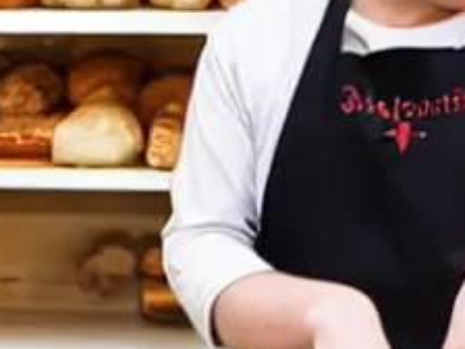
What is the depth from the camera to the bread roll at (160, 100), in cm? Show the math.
Edge pixels: (137, 99), (188, 99)
Actual size across the view ≈ 9.3 cm
Apparent size = 188 - 137 = 51 px
Focal length ≈ 1400 px
Depth = focal length * actual size / apparent size = 1400 * 9.3 / 51 = 255.3 cm
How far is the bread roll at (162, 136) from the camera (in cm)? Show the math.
Edge pixels: (171, 103), (162, 170)
Actual size across the view ≈ 11.7 cm
Apparent size = sqrt((171 - 162)^2 + (170 - 103)^2) = 68 px
Depth = focal length * actual size / apparent size = 1400 * 11.7 / 68 = 240.9 cm
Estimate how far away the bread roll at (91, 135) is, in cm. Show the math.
Edge pixels: (52, 137), (144, 137)
Actual size across the view ≈ 16.0 cm
Apparent size = 144 - 52 = 92 px
Depth = focal length * actual size / apparent size = 1400 * 16.0 / 92 = 243.5 cm
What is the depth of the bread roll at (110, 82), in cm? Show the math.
Edge pixels: (66, 79), (142, 79)
Actual size across the view ≈ 13.8 cm
Apparent size = 142 - 66 = 76 px
Depth = focal length * actual size / apparent size = 1400 * 13.8 / 76 = 254.2 cm
